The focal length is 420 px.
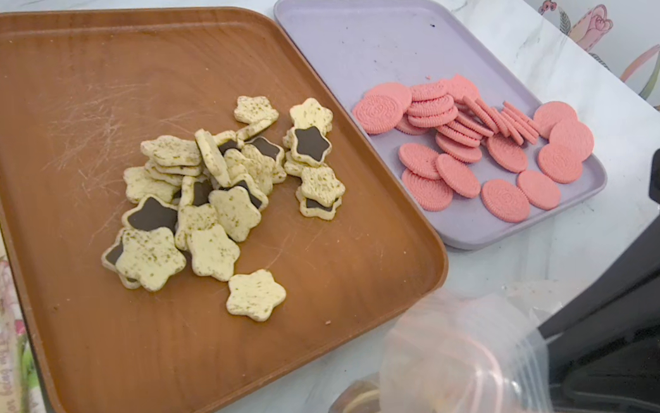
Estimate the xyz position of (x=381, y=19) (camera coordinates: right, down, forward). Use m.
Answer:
(0.062, -0.190, 0.495)

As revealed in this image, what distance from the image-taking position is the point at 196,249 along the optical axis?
9.40 inches

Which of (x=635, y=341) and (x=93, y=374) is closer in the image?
(x=635, y=341)

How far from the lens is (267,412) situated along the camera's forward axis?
20.8cm

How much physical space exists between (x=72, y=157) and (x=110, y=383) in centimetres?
14.2

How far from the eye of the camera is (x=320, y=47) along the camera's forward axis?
429mm

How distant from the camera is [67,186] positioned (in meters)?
0.28

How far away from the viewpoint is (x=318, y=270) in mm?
264

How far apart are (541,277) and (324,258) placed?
16.2 centimetres

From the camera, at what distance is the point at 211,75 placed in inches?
14.44

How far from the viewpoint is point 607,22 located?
61.7 centimetres

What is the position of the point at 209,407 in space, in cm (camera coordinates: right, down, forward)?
(-5.3, 8.5, 19.3)

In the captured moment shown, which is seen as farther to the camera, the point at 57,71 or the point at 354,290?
the point at 57,71

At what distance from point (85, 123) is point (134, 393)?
0.18 metres

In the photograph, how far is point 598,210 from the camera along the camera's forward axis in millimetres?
358

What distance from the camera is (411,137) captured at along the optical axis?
36.7 centimetres

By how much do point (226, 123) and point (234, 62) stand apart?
7.4 centimetres

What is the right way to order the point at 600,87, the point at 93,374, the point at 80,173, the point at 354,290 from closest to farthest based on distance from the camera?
1. the point at 93,374
2. the point at 354,290
3. the point at 80,173
4. the point at 600,87

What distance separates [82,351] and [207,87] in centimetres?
20.6

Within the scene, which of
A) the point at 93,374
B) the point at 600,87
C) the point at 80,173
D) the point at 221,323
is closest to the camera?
the point at 93,374

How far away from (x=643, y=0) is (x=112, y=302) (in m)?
0.71

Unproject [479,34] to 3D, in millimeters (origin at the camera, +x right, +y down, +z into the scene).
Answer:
(187, -196, 531)

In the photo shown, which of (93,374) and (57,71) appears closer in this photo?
(93,374)
